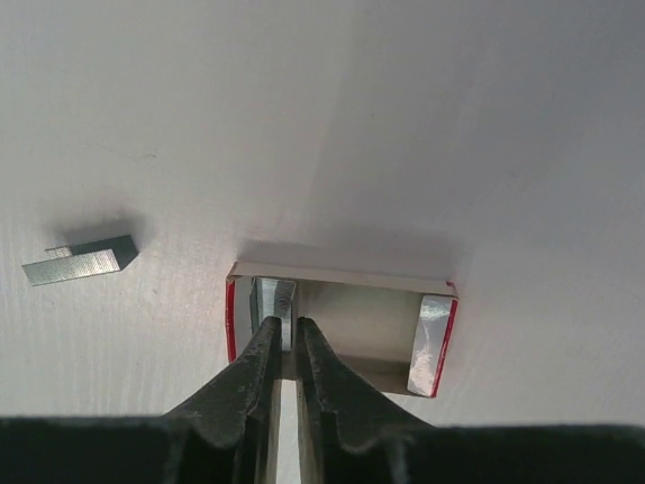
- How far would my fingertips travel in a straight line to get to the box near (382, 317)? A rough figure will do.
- Roughly 3 centimetres
